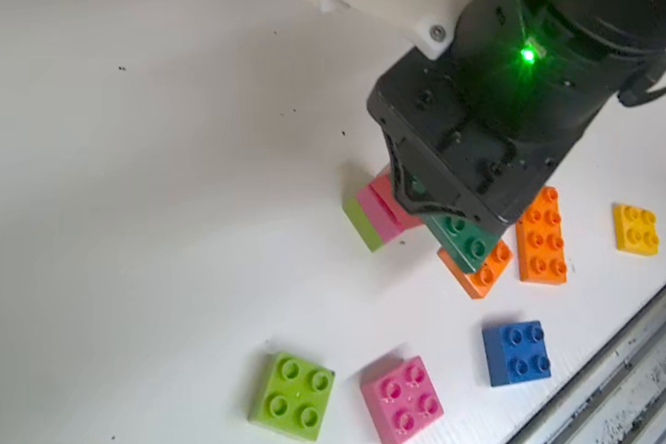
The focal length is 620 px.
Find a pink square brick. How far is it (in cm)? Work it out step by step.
Location: (404, 406)
Edges: (371, 416), (433, 389)
Apparent span = √((433 - 371)² + (416 - 389)²) = 68 px
Physical span ≈ 3.5 cm
Distance = focal length × physical span / apparent span = 620 × 3.5 / 68 = 31.9 cm
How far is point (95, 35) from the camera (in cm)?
33.8
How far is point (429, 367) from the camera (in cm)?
35.3
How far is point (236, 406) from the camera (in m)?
0.30
